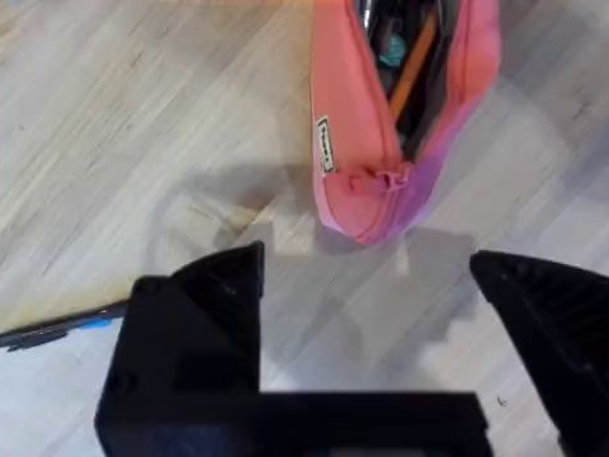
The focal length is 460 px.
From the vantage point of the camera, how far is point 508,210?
347mm

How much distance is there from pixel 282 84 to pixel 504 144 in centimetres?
16.6

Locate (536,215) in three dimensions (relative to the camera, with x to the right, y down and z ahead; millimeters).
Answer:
(165, -9, 347)

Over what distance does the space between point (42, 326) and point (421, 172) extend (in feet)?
0.960

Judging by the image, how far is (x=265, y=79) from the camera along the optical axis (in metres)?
0.341

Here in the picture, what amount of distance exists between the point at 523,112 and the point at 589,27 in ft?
0.244

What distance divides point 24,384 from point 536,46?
45.4 cm

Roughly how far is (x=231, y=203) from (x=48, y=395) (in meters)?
0.203

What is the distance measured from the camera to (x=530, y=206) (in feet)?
1.139

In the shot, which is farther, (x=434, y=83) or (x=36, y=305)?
(x=36, y=305)

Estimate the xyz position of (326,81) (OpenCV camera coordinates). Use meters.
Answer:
(0.013, -0.088, 0.281)

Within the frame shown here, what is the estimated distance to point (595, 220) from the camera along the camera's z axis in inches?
13.73

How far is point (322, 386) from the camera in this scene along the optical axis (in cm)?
34.3

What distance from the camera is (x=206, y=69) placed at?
1.115 feet

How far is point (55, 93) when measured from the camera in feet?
1.104

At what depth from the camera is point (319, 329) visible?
1.125 ft

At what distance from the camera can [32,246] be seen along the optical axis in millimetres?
337

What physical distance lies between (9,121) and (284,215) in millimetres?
222

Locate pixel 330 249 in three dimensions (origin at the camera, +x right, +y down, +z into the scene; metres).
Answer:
(0.019, 0.015, 0.343)
